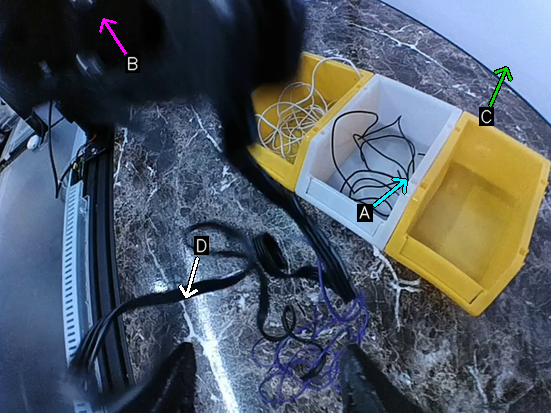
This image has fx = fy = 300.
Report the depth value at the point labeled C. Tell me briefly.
Somewhere near 14.7 in.

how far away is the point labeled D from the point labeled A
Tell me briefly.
12.0 in

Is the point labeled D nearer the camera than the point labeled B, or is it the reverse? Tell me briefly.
The point labeled B, I think.

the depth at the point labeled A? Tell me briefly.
Looks like 13.2 in.

